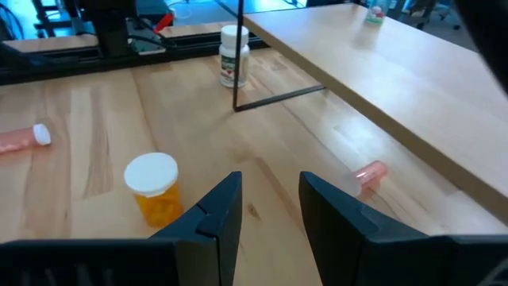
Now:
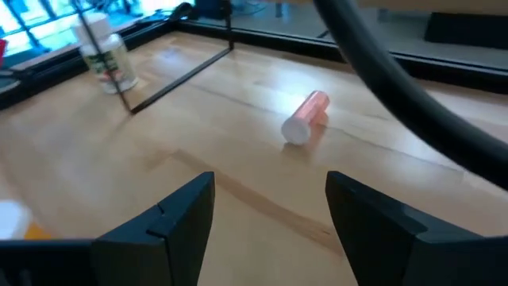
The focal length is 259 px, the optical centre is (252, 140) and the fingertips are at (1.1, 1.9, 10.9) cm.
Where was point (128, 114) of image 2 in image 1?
[232, 110]
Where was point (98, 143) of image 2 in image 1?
[206, 125]
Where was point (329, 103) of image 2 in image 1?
[385, 175]
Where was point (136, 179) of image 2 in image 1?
[226, 166]
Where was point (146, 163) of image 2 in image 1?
[235, 157]
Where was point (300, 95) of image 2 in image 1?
[365, 156]
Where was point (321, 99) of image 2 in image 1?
[380, 170]
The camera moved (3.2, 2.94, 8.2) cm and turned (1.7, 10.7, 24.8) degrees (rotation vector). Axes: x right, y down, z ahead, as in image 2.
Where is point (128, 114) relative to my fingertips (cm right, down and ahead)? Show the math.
Same point in image 1: (232, 110)
Lens distortion: small
Corrected for the turn = (232, 110) rotated by (-1.7, -10.7, -24.8) degrees = (174, 139)
Parallax in x = 174 − 128 = 46 px
Pixels from centre = 174 − 252 = -78 px
Depth = (focal length × move right − pixels from centre × move ahead) / parallax = (259 × 3.2 − (-78) × 8.2) / 46 = (828.8 − (-639.6)) / 46 = 1468.4 / 46 = 31.9 cm
Right of the camera ≈ -15.5 cm
Down from the camera ≈ -3.2 cm
From the fingertips = (right, down, depth) − fingertips = (-15.5, -3.2, 31.9) − (1.1, 1.9, 10.9) = (-16.6, -5.1, 21.0) cm
Would closing now pinch that exact spot? no
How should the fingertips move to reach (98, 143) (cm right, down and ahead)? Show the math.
Same point in image 1: (206, 125)
Lens distortion: small
Corrected for the turn = (206, 125) rotated by (-1.7, -10.7, -24.8) degrees = (155, 164)
Parallax in x = 155 − 98 = 57 px
Pixels from centre = 155 − 252 = -97 px
Depth = (focal length × move right − pixels from centre × move ahead) / parallax = (259 × 3.2 − (-97) × 8.2) / 57 = (828.8 − (-795.4)) / 57 = 1624.2 / 57 = 28.5 cm
Right of the camera ≈ -17.2 cm
Down from the camera ≈ 0.3 cm
From the fingertips = (right, down, depth) − fingertips = (-17.2, 0.3, 28.5) − (1.1, 1.9, 10.9) = (-18.3, -1.6, 17.6) cm
Would closing now pinch that exact spot? no
